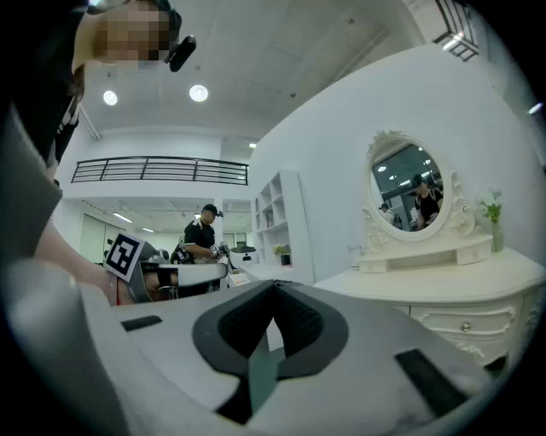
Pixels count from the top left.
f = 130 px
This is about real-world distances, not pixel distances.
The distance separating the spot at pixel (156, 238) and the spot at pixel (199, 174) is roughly 3.25 m.
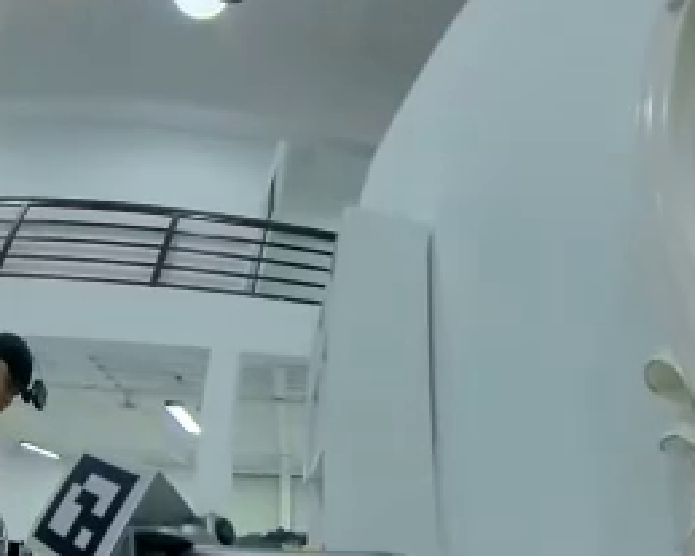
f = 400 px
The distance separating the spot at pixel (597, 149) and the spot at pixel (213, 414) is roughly 3.01 m.
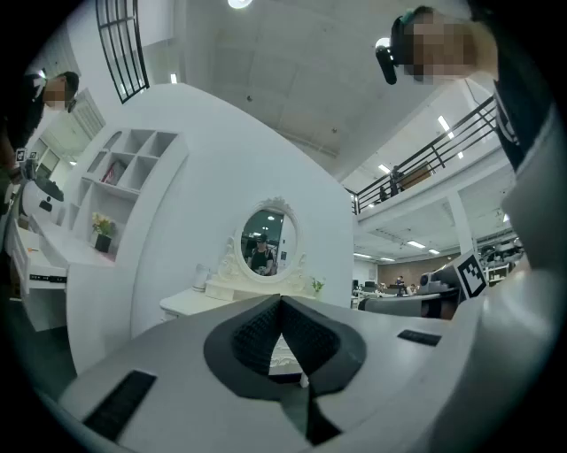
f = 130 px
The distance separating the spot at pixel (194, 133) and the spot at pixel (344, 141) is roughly 4.99 m.
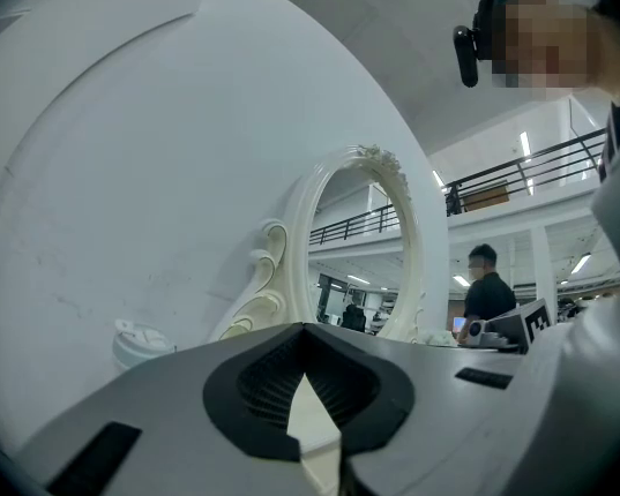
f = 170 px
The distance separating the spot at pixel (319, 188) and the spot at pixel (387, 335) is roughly 0.48 m.
